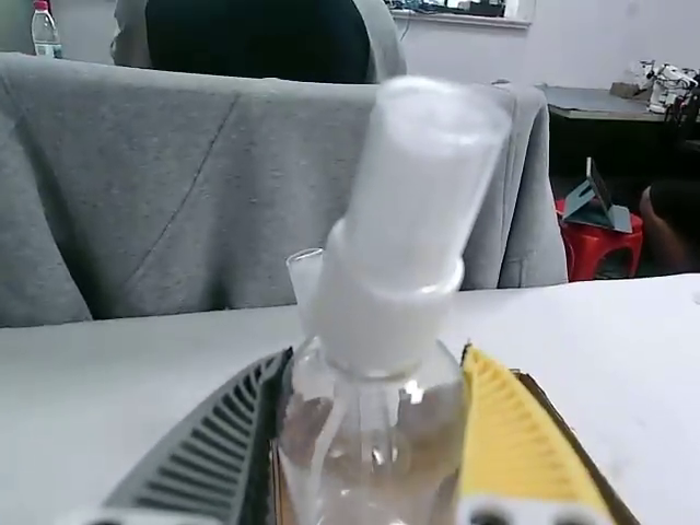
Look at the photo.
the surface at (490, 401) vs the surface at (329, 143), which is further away The surface at (329, 143)
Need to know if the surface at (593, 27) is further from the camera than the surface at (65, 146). Yes
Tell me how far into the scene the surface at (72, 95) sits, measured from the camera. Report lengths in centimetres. Around 34.6 cm
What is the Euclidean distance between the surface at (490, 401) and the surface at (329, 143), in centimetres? Around 32.3 cm
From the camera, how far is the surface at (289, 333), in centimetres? Around 42.4 cm
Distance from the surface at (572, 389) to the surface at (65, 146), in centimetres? Around 42.0 cm
